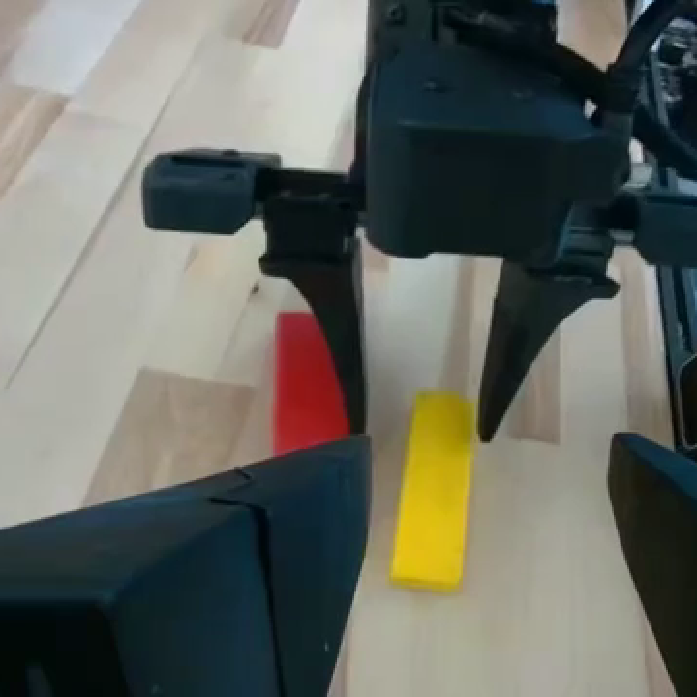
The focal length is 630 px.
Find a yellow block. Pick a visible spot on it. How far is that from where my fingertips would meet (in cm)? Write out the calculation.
Where the fingertips would meet: at (492, 464), depth: about 11.0 cm
Yellow block: at (430, 541), depth: about 22.7 cm
Forward = object depth - fingertip depth = 22.7 - 11.0 = 11.7 cm
Right of the fingertips: about -1.1 cm
Down from the fingertips: about 4.8 cm
Total distance = sqrt(forward^2 + right^2 + down^2) = sqrt(11.7^2 + (-1.1)^2 + 4.8^2) = 12.7 cm
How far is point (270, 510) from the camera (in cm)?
6.5
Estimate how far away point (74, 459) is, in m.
0.229
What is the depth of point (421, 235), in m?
0.146
